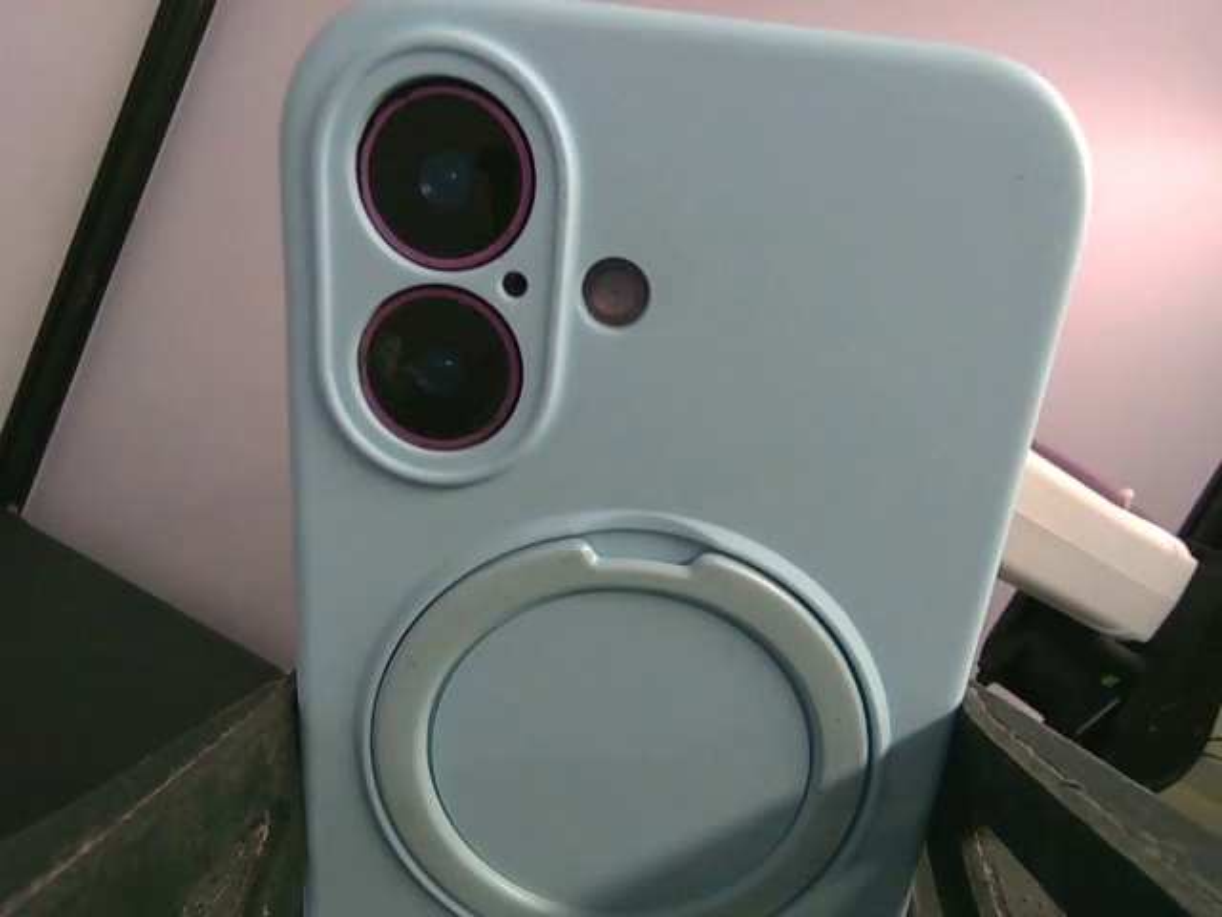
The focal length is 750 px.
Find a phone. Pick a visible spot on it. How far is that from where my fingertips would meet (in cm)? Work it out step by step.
Where the fingertips would meet: at (618, 722), depth ≈ 9.6 cm
Phone: at (676, 304), depth ≈ 7.5 cm
Forward = object depth − fingertip depth = 7.5 − 9.6 = -2.1 cm
Right of the fingertips ≈ 0.6 cm
Down from the fingertips ≈ -4.9 cm
Straight-line distance = √(forward² + right² + down²) = √((-2.1)² + 0.6² + (-4.9)²) = 5.4 cm
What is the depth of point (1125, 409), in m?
0.620
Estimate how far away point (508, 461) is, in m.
0.079
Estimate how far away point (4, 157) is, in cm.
64.7
